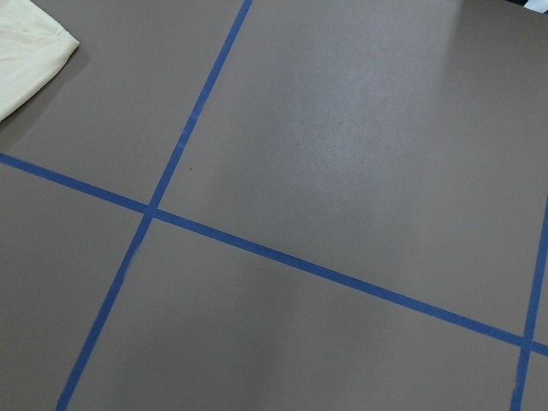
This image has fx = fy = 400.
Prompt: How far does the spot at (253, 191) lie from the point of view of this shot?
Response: approx. 41.9 centimeters

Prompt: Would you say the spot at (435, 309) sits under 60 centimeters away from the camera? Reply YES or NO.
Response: YES

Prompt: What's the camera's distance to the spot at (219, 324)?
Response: approx. 38.3 centimeters

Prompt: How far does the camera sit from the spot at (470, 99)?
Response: approx. 45.8 centimeters

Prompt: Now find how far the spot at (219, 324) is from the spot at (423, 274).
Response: approx. 21.0 centimeters

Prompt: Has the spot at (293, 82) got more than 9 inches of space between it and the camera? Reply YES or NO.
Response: YES

